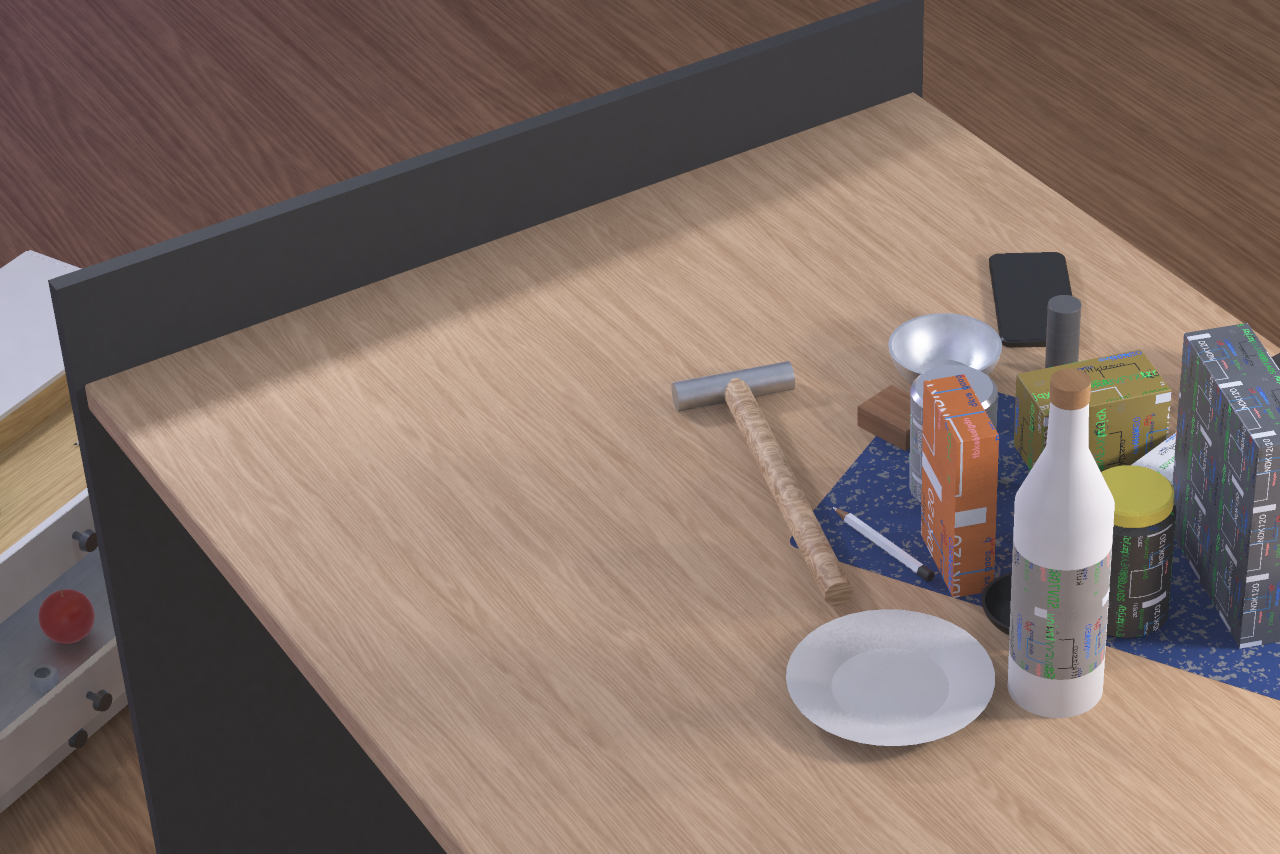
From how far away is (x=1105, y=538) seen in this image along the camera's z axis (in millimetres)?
2290

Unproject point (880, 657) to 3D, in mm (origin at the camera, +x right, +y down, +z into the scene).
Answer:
(196, 187, 2442)

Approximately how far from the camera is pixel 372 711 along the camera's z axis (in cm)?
242.1

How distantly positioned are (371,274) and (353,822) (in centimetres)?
68.8

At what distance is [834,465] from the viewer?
8.732ft

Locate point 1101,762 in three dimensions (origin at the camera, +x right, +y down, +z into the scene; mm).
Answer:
(359, 261, 2336)

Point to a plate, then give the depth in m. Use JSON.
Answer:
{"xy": [890, 677], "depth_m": 2.421}

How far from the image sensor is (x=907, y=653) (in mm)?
2444

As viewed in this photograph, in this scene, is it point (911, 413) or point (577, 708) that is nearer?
point (577, 708)

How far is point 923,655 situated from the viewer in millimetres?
2441

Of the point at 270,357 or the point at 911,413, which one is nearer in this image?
the point at 911,413

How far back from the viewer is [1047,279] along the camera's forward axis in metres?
2.873

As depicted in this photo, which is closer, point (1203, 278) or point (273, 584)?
point (273, 584)

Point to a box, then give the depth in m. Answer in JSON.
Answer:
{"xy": [959, 484], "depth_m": 2.435}

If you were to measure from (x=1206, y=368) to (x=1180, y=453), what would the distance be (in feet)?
0.391

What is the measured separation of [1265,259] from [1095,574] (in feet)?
7.963

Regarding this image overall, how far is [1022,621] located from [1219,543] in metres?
0.209

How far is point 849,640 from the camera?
2452 mm

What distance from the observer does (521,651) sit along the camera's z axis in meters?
2.473
